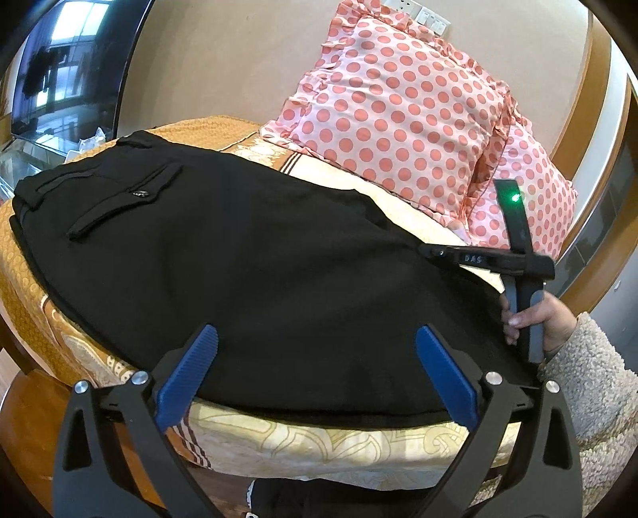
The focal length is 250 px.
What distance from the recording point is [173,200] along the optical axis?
159 millimetres

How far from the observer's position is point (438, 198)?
490 millimetres

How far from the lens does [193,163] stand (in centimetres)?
20.8

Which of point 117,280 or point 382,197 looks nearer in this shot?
point 117,280

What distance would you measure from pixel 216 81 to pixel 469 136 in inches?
26.41

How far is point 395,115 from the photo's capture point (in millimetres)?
427

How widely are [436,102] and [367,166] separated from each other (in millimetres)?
231

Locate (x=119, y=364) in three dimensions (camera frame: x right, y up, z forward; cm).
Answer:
(-9.9, -5.2, 8.3)

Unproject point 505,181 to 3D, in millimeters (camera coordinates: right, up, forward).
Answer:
(195, 82, 190)

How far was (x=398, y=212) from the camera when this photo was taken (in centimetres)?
42.1

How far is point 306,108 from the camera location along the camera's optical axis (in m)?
0.46

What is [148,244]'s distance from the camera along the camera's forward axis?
0.392ft

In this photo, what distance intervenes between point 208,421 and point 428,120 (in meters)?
0.58

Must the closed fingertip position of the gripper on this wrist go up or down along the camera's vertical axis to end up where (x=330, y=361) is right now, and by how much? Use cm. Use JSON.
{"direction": "down", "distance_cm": 2.3}

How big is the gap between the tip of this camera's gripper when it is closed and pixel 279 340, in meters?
0.02

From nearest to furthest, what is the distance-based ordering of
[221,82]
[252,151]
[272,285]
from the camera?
1. [272,285]
2. [252,151]
3. [221,82]

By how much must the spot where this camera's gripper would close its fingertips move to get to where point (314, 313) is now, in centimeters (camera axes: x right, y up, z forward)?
(-0.3, 0.0, 2.4)

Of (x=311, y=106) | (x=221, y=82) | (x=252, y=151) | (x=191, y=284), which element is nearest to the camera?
(x=191, y=284)

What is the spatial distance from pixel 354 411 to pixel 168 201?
7.43 inches

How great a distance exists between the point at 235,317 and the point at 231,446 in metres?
0.07

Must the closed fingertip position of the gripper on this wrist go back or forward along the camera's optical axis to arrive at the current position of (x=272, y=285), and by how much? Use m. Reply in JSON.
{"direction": "forward", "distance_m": 0.023}

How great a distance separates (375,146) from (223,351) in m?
0.47

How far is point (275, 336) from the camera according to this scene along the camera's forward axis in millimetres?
128

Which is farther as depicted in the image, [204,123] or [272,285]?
[204,123]

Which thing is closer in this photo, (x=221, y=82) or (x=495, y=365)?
(x=495, y=365)

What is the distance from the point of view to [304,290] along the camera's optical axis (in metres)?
0.17

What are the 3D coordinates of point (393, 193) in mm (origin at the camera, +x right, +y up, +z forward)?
(161, 145, 500)
